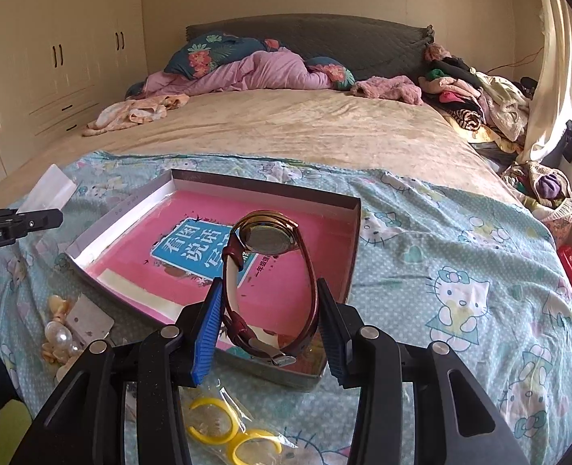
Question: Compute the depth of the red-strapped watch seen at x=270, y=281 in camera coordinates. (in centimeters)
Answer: Roughly 24.3 cm

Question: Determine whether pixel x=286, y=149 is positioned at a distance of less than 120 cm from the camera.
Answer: Yes

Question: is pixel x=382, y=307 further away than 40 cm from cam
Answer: No

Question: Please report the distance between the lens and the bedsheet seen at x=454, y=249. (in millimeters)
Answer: Roughly 261 mm

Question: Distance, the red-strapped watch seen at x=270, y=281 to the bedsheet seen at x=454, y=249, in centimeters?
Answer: Roughly 23.0 cm

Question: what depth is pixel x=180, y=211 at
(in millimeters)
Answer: Roughly 336 mm

